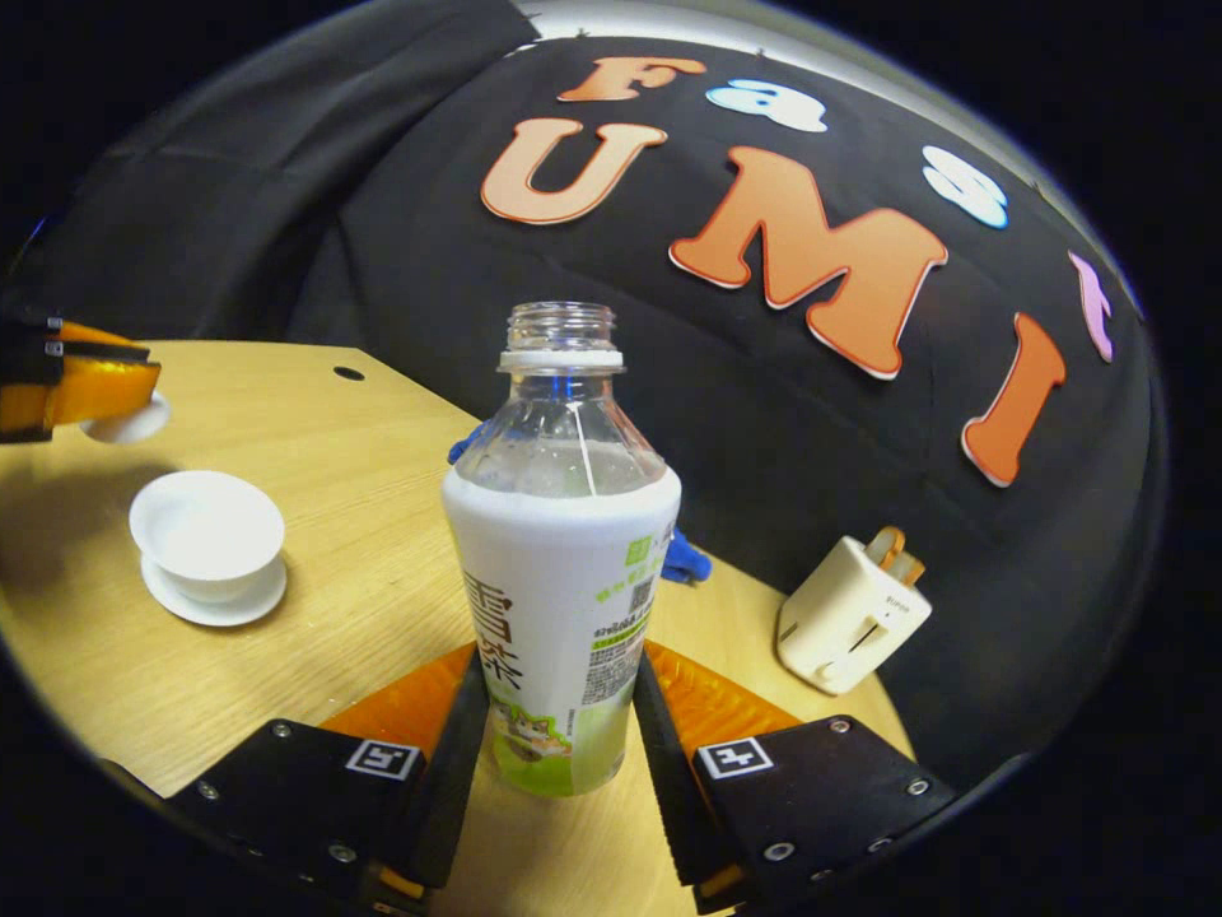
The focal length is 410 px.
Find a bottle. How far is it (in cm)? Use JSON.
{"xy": [560, 492], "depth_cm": 8.2}
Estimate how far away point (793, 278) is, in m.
0.415
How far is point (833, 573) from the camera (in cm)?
38.0
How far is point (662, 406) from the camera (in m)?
0.534
